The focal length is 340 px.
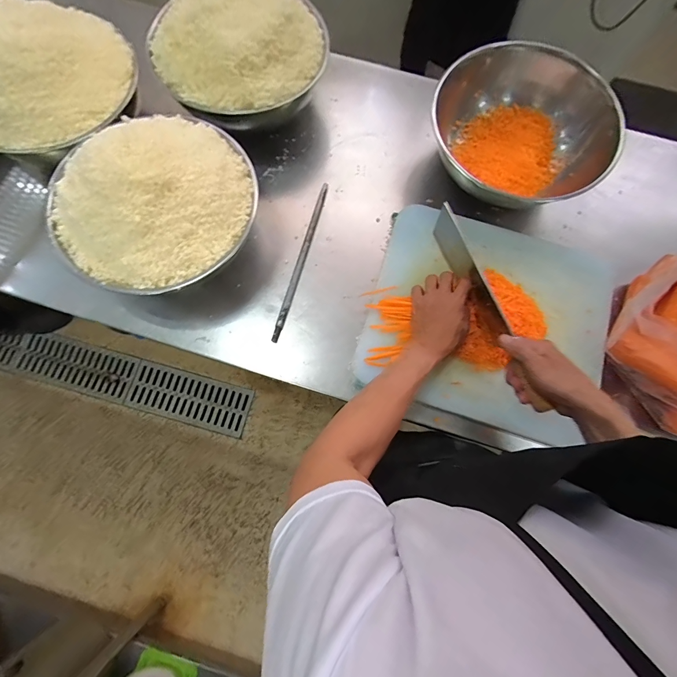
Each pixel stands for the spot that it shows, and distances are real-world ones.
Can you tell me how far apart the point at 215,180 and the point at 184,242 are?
10.2cm

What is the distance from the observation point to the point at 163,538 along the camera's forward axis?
1.332 meters

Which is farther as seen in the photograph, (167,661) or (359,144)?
(167,661)

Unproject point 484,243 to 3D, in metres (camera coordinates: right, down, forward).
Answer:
(0.260, -0.169, 0.609)

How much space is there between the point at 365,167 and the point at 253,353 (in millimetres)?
424

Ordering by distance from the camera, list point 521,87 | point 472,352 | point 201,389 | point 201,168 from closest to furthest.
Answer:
point 201,168 < point 472,352 < point 521,87 < point 201,389

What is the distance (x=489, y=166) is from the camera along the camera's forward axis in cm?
64.5

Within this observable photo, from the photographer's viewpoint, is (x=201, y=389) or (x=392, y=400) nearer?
(x=392, y=400)

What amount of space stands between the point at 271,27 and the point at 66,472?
167.5cm

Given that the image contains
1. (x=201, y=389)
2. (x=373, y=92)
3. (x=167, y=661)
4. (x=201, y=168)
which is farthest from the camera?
(x=201, y=389)

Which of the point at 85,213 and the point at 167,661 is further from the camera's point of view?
the point at 167,661

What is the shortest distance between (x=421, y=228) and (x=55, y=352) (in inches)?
65.48

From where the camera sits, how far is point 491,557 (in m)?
0.183

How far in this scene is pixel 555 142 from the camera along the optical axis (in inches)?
25.53

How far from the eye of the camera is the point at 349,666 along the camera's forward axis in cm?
12.8

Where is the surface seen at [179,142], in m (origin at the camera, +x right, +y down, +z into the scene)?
(-0.231, -0.285, 0.498)

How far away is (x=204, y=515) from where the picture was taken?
1.348 meters

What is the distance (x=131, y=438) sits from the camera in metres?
1.410

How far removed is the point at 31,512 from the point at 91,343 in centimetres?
69.2

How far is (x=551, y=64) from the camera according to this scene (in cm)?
61.1

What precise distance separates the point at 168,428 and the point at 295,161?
1.204 metres

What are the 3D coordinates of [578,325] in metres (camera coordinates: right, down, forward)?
(0.419, -0.023, 0.598)

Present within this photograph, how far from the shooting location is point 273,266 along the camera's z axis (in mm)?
645
